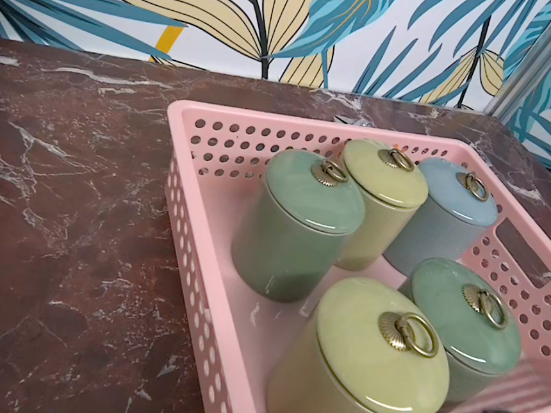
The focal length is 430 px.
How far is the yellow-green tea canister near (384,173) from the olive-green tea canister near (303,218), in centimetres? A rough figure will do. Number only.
10
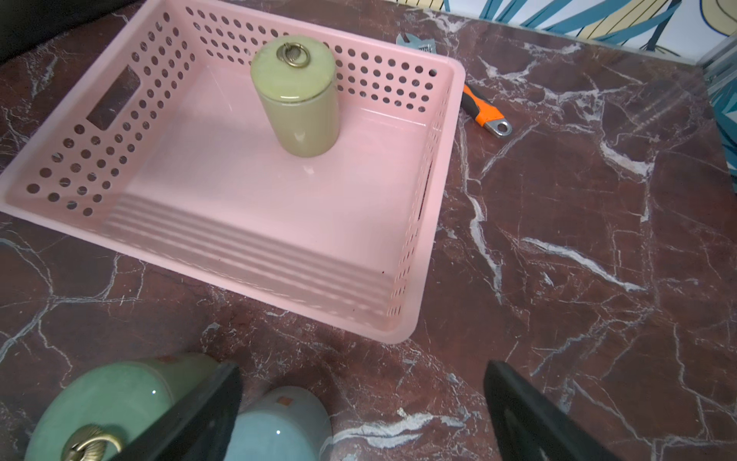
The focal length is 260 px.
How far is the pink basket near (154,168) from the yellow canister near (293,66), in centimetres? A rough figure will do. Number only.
21
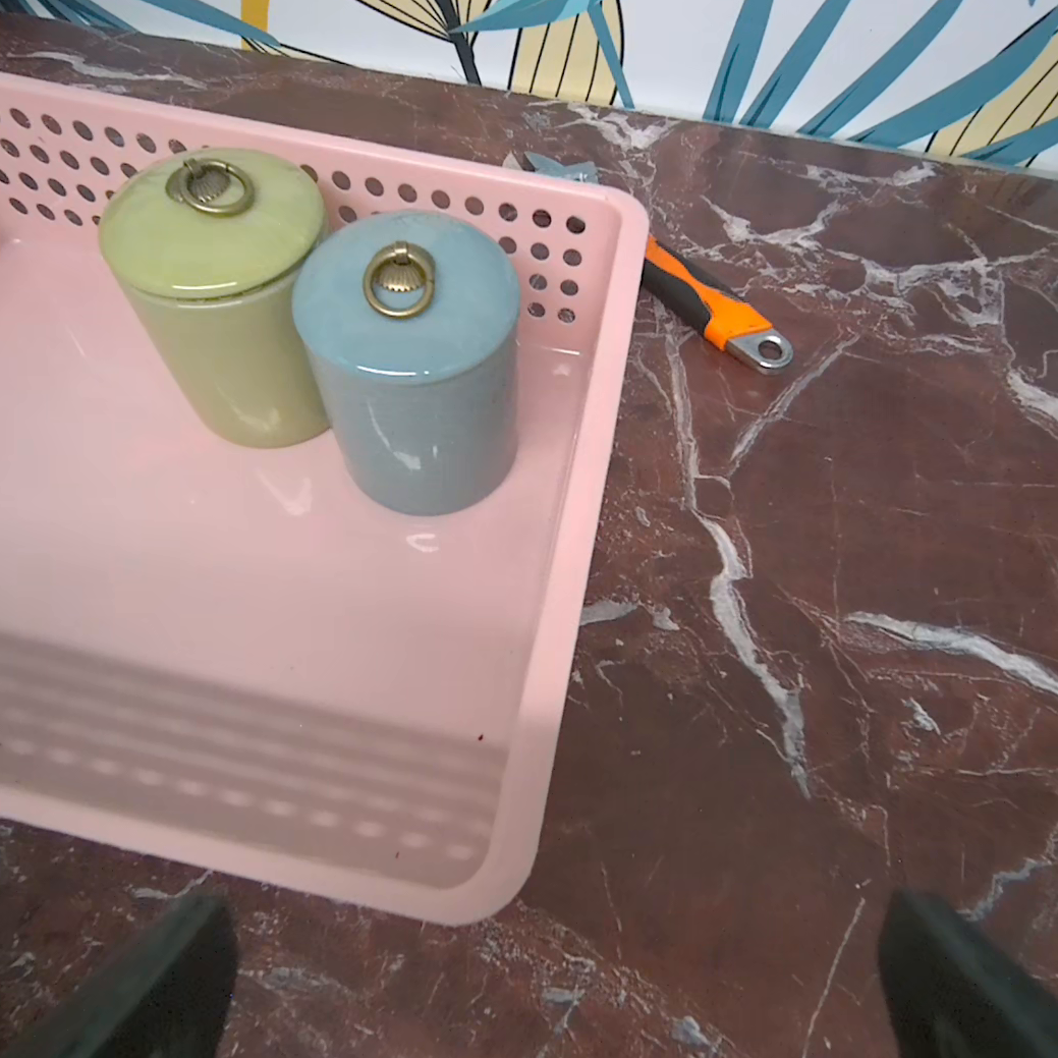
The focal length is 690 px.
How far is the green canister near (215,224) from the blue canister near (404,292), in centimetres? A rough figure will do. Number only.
7
